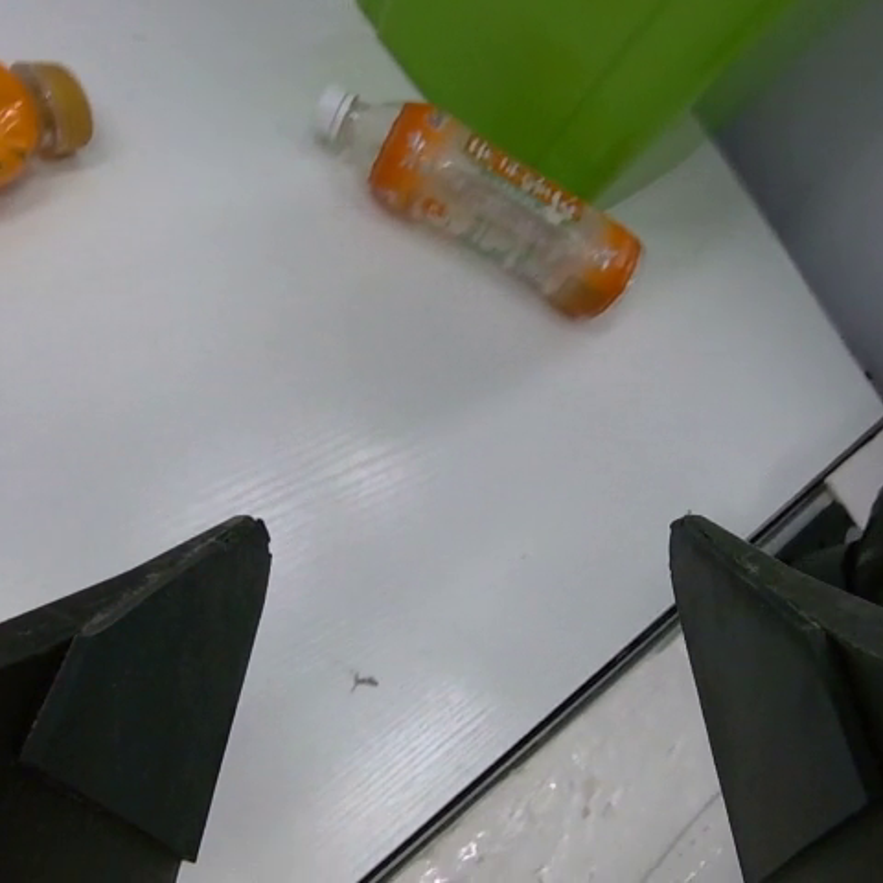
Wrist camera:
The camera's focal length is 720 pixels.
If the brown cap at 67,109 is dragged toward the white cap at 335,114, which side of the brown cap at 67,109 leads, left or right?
right
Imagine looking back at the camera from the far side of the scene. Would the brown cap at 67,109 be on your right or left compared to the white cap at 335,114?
right
